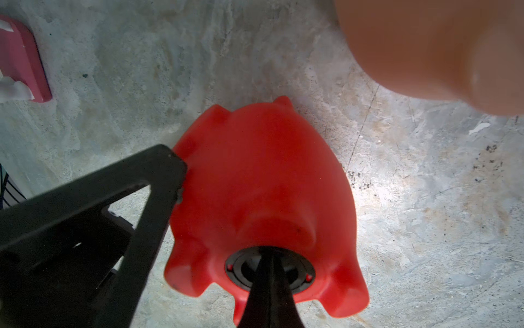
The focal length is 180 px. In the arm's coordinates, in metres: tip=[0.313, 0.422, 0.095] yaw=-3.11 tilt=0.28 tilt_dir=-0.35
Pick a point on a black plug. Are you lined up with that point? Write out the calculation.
Black plug: at (297, 272)
Going straight down, the gripper lands at: (291, 185)
Gap right in the image ≈ 0.015 m
Gap up in the image ≈ 0.007 m (measured parallel to the ground, though from here the point appears below the landing spot)
Image right, in the arm's axes = (cos(yaw), sin(yaw)) = (cos(-3.11), sin(-3.11)) = (-1.000, -0.032)
Image up, in the arm's axes = (-sin(yaw), cos(yaw)) = (0.032, -1.000)
Move = gap right · image right + gap up · image up = 0.015 · (-1.000, -0.032) + 0.007 · (0.032, -1.000) = (-0.015, -0.007) m
New position = tip + move = (0.313, 0.422) + (-0.015, -0.007) = (0.298, 0.415) m
Distance to move = √((-0.015)² + (-0.007)²) = 0.017 m
Lined up (within 0.02 m)? 0.017 < 0.02, so yes
